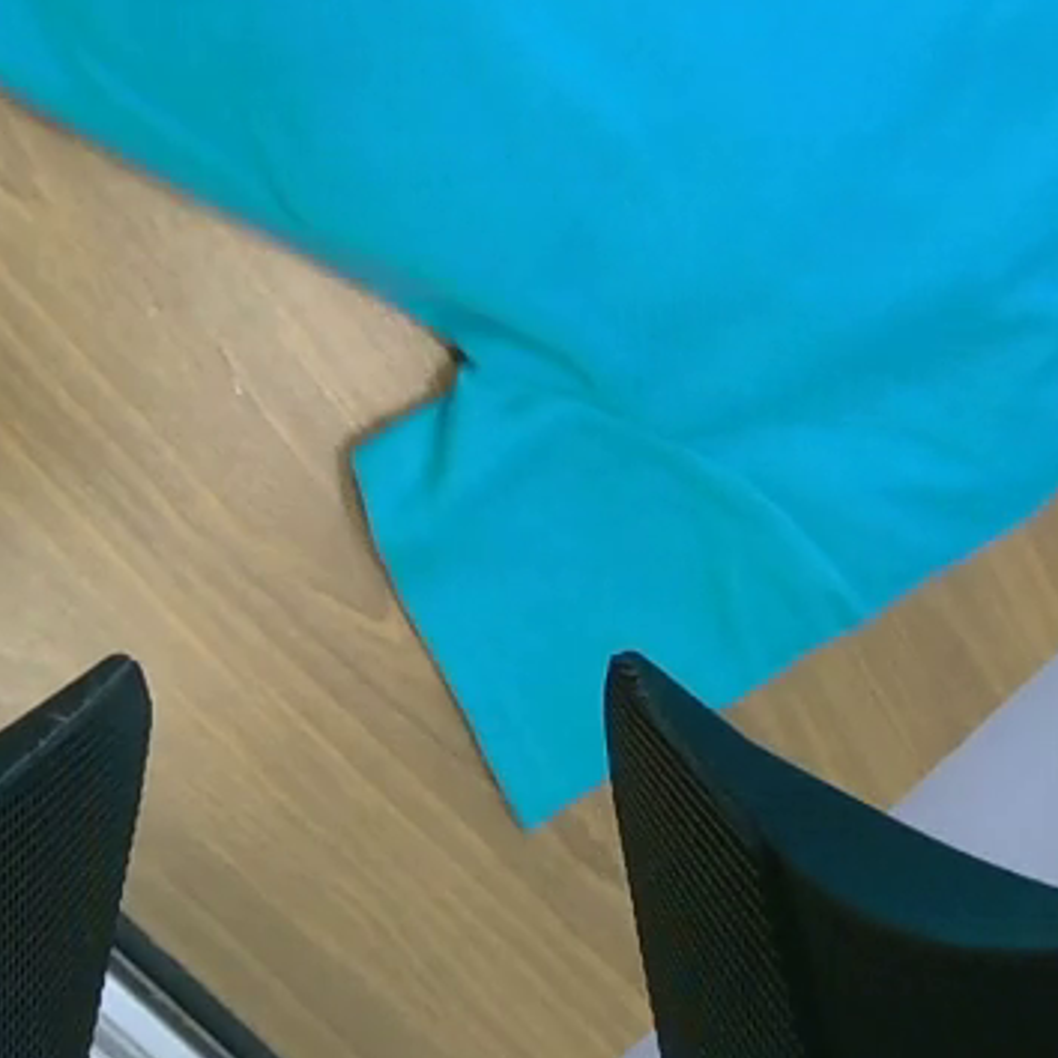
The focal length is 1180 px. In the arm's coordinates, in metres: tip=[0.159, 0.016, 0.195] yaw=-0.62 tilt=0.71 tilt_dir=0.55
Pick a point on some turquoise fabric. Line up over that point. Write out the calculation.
Turquoise fabric: pixel (784, 135)
Going straight down, the gripper lands at: (176, 448)
Error right in the picture ≈ 0.188 m
Error up in the picture ≈ 0.085 m
Picture right, in the arm's axes = (cos(yaw), sin(yaw)) = (cos(-0.62), sin(-0.62)) = (0.814, -0.581)
Picture up, in the arm's axes = (-sin(yaw), cos(yaw)) = (0.581, 0.814)
Move = error right * picture right + error up * picture up = 0.188 * (0.814, -0.581) + 0.085 * (0.581, 0.814) = (0.202, -0.040) m
Goal = tip + move = (0.159, 0.016) + (0.202, -0.040) = (0.361, -0.024) m
Distance to move = sqrt(0.202^2 + (-0.040)^2) = 0.206 m
Lined up before the move (within 0.02 m)? 0.206 >= 0.02, so no
